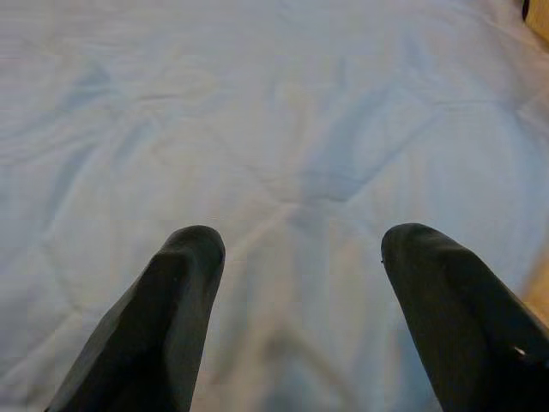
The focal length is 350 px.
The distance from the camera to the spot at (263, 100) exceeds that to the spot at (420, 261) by 0.138 m.
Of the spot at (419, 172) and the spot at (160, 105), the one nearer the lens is the spot at (419, 172).
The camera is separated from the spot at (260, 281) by 0.161 m.
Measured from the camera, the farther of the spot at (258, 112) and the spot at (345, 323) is the spot at (258, 112).
